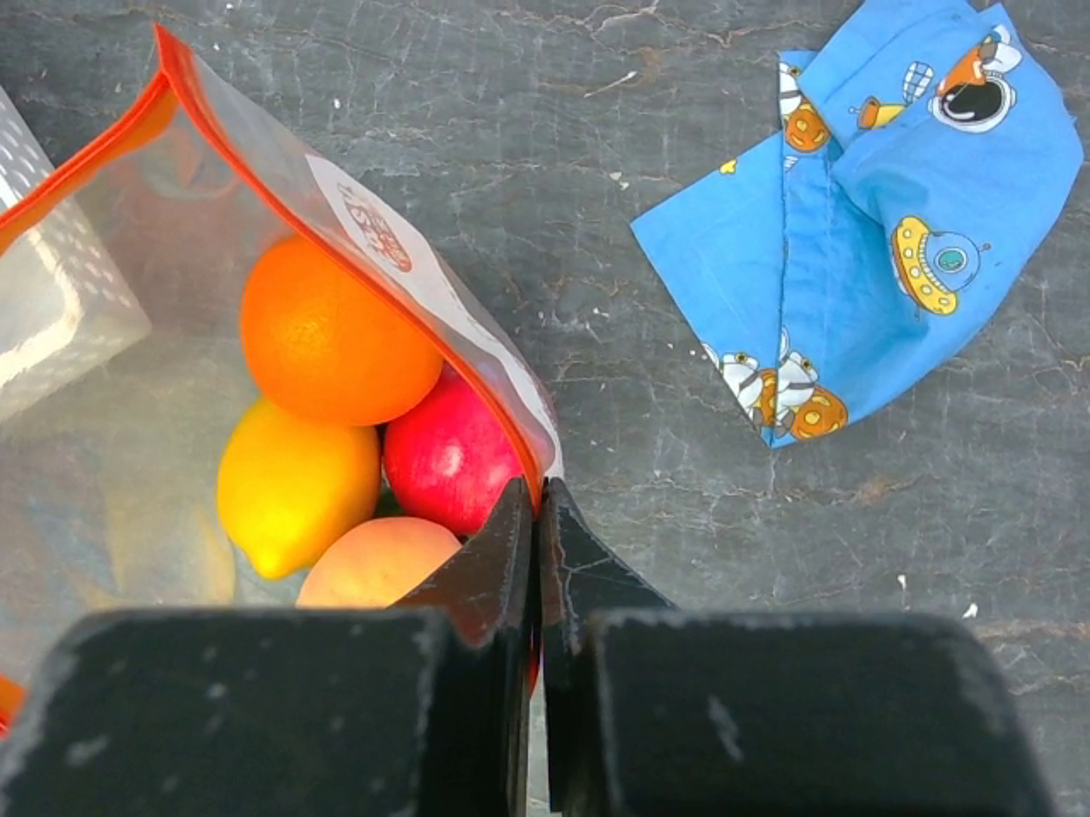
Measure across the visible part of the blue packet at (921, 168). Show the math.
Real size ≈ 23.0 cm
Endpoints: (693, 327), (1050, 79)
Apparent size = √((1050 - 693)² + (327 - 79)²) = 435 px
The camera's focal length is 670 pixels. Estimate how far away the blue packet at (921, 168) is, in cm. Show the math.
Depth = focal length · real size / apparent size = 670 · 23.0 / 435 = 35.4 cm
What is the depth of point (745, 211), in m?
0.384
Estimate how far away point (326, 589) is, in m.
0.250
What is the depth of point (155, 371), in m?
0.362
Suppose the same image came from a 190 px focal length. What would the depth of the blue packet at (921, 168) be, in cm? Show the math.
Depth = focal length · real size / apparent size = 190 · 23.0 / 435 = 10.0 cm
